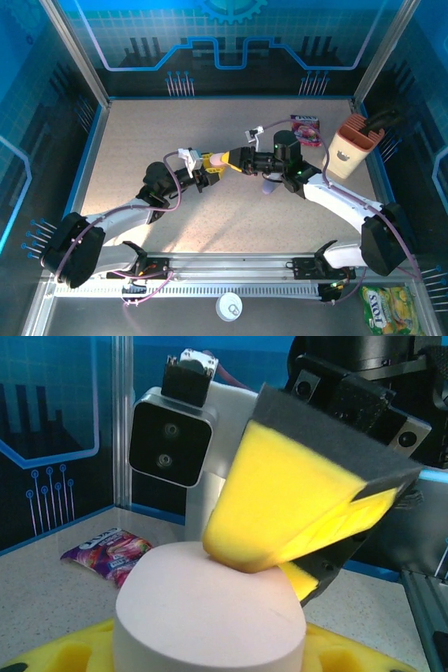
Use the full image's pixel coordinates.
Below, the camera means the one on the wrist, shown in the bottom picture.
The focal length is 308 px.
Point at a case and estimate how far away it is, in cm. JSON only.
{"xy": [210, 625], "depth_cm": 5.3}
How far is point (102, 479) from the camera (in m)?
0.829
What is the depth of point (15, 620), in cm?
42.0
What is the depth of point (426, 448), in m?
0.187
